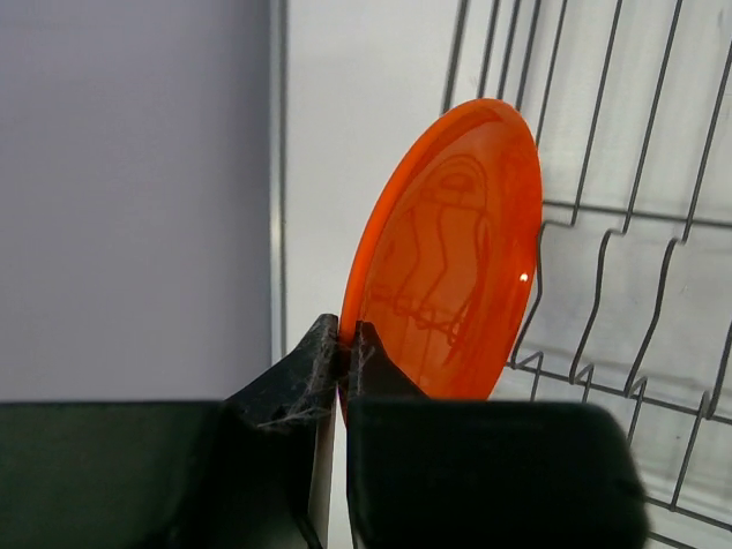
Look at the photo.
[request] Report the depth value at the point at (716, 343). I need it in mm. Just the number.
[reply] 272
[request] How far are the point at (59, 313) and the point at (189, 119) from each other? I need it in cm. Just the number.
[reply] 16.8
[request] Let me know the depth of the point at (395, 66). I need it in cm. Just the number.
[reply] 34.1
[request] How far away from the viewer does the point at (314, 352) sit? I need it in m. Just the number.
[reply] 0.109
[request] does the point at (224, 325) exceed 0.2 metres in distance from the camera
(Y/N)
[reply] Y
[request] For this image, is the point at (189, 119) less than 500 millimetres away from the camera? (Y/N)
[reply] Y
